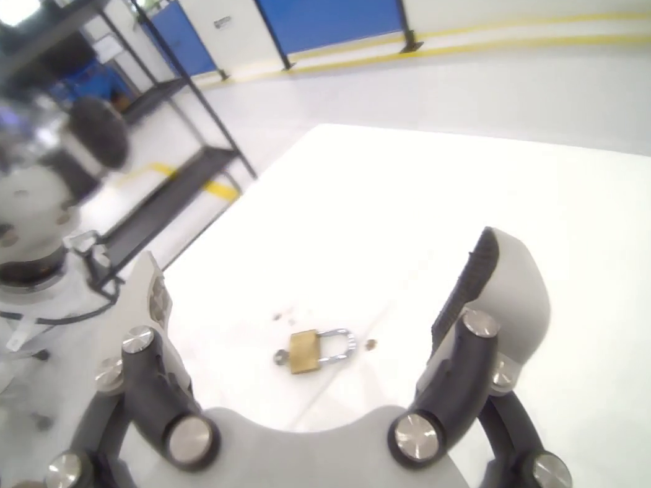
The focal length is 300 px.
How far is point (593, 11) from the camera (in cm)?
139.6
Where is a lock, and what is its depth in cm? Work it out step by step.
Location: (303, 355)
Endpoints: (310, 330), (319, 368)
Apparent size = √((319 − 310)² + (368 − 330)²) = 39 px
Actual size ≈ 4.2 cm
Distance = focal length × actual size ÷ apparent size = 300 × 4.2 ÷ 39 = 32.3 cm
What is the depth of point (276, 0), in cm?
257.1
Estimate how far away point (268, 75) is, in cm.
333.4
